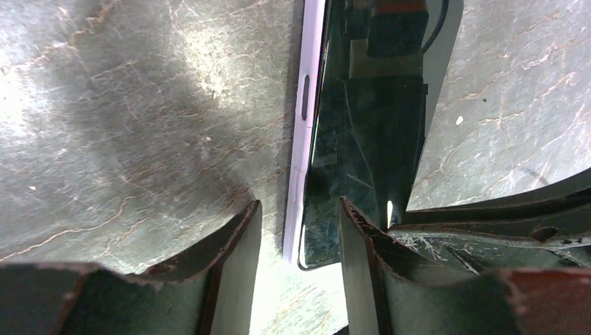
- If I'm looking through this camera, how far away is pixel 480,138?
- 23.8 centimetres
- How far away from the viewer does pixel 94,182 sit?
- 11.1 centimetres
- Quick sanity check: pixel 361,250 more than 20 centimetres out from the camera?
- no
